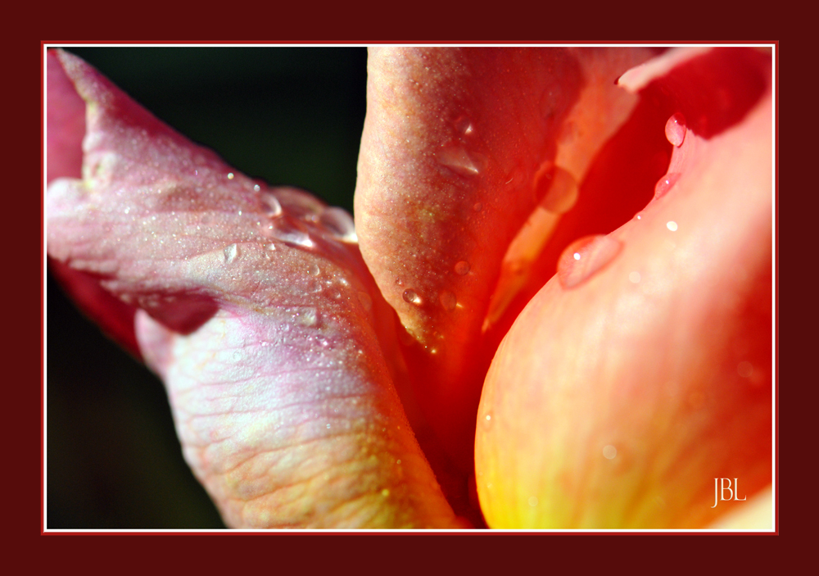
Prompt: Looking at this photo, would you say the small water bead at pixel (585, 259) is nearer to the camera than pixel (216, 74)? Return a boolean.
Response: true

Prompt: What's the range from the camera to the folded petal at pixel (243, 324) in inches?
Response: 2.1 inches, roughly.

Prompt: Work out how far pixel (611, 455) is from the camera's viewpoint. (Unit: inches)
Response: That's 1.8 inches.

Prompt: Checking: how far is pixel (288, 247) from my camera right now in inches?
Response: It's about 2.2 inches away.

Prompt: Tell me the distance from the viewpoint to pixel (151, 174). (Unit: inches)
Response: 2.3 inches or so.

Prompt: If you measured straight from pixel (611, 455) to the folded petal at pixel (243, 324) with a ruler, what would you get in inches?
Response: Around 0.9 inches, point to point.

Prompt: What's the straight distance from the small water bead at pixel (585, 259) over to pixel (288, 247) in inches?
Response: Estimated: 0.7 inches.

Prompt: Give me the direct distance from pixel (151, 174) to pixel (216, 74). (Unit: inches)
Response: Straight line: 0.9 inches.

